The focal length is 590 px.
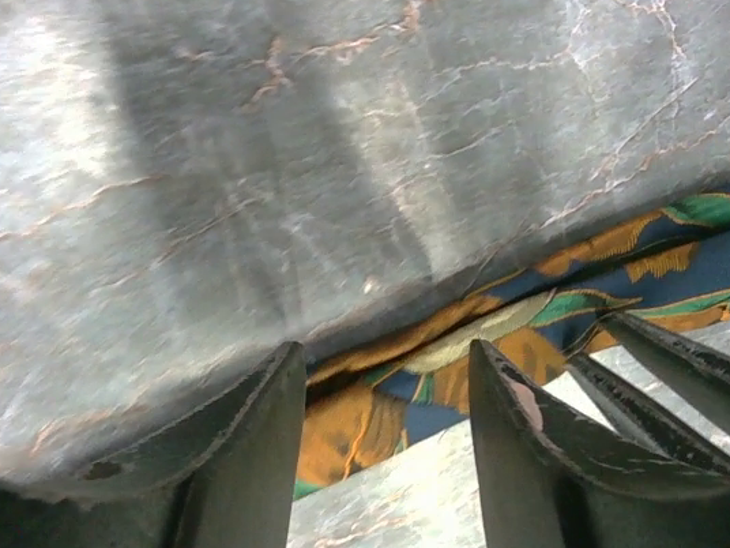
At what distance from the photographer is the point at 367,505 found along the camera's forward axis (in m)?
0.20

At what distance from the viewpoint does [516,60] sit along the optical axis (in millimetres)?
135

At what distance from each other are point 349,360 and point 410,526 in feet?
0.29

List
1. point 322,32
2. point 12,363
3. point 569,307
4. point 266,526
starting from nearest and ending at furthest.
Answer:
point 266,526
point 322,32
point 12,363
point 569,307

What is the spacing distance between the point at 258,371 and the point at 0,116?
0.229 feet

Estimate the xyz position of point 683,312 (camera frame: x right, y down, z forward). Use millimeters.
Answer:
(96, 12, 172)

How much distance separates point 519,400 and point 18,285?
0.11 m

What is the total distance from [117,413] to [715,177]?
0.590 ft

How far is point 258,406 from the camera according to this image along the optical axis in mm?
99

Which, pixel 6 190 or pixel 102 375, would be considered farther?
pixel 102 375

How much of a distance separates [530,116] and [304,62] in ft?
0.19

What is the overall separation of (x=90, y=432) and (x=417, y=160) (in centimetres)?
11.1

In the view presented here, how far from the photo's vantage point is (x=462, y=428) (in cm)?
19.3

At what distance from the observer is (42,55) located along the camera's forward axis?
113 mm

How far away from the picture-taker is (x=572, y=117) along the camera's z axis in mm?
146

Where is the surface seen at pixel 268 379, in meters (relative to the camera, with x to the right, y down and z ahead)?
(-0.018, 0.020, 0.113)

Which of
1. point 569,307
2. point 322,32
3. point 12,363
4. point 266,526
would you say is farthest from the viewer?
point 569,307

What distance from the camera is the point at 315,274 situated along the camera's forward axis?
0.493 ft

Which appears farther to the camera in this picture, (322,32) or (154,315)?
(154,315)

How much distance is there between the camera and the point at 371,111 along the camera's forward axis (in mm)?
133

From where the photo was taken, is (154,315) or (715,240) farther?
(715,240)

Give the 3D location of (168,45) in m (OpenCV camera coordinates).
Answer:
(-0.038, -0.045, 0.117)

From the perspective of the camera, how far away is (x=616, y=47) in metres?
0.14
